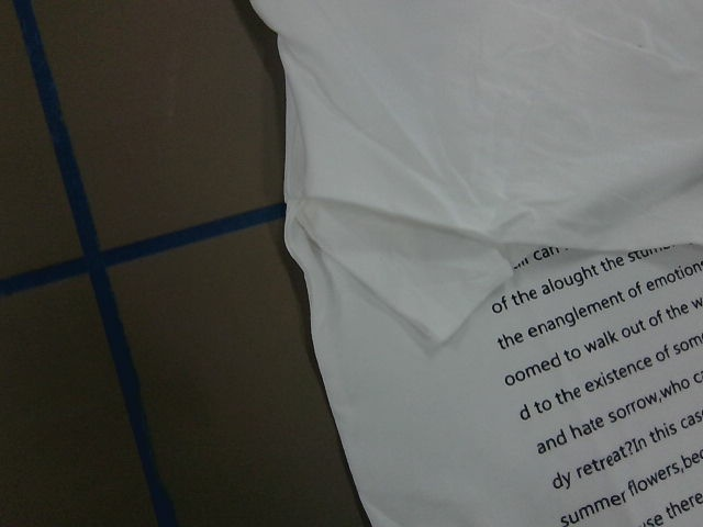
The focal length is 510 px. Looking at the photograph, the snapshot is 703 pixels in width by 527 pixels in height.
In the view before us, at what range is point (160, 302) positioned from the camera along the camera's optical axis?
29.5cm

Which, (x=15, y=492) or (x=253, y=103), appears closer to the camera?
(x=15, y=492)

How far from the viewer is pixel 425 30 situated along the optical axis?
34.7cm

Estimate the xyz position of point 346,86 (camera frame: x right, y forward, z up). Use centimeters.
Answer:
(-0.3, 32.6, 11.5)

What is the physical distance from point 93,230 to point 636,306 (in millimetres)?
341

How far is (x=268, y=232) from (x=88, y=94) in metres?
0.137

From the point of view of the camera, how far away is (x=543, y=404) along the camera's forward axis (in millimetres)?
312

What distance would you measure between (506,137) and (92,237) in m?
0.266

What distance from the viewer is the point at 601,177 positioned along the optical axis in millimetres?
348

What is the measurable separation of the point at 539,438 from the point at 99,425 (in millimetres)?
254

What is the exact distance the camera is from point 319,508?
0.940 ft

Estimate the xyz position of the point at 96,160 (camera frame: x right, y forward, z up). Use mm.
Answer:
(-152, 303, 63)

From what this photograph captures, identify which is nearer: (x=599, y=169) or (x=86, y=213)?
(x=86, y=213)

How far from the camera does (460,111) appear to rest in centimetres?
34.3

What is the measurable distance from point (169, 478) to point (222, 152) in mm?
191

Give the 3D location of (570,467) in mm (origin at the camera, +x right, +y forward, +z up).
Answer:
(132, 309, -122)

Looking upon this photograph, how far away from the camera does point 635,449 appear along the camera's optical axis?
0.317 meters

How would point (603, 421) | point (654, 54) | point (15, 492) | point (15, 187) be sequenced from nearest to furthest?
point (15, 492) → point (15, 187) → point (603, 421) → point (654, 54)

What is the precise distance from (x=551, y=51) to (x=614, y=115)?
6.4 centimetres

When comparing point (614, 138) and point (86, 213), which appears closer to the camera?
point (86, 213)

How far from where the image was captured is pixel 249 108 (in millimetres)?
324

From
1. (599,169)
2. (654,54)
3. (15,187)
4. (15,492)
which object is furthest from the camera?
(654,54)

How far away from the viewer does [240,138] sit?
32.0 cm
